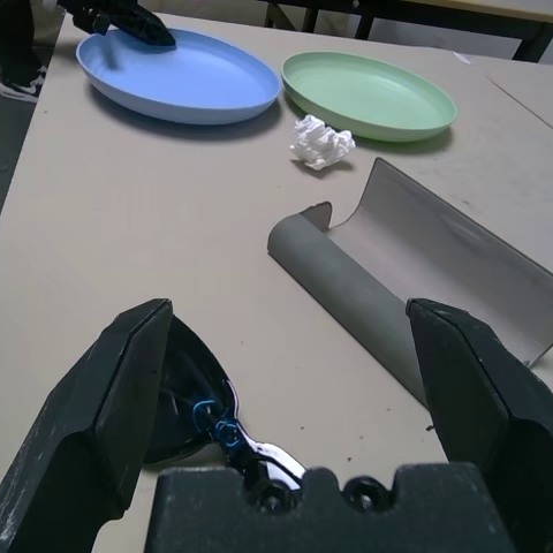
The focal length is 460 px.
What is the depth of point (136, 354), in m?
0.099
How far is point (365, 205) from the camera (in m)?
0.321
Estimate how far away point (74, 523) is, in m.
0.076
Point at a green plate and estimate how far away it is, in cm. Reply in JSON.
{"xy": [368, 97], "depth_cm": 50.0}
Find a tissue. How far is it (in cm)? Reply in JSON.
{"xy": [319, 144], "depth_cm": 36.4}
